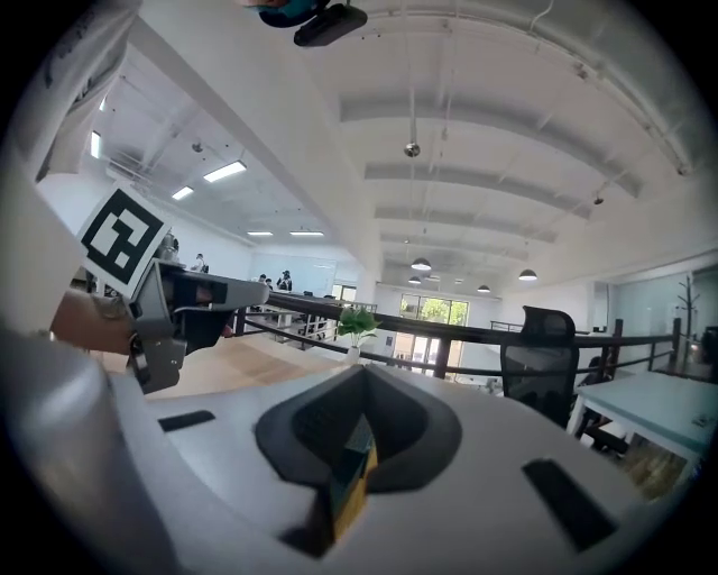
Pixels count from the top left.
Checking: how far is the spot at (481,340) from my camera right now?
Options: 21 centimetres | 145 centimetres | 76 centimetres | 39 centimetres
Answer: 76 centimetres
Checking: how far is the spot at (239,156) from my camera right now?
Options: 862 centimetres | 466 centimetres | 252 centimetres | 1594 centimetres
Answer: 252 centimetres
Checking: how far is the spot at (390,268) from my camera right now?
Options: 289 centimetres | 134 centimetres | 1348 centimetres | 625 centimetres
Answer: 625 centimetres
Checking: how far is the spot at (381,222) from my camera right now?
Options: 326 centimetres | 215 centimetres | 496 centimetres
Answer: 496 centimetres
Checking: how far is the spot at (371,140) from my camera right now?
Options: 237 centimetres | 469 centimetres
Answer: 237 centimetres
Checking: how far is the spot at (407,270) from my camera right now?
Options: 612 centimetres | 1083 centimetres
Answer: 612 centimetres
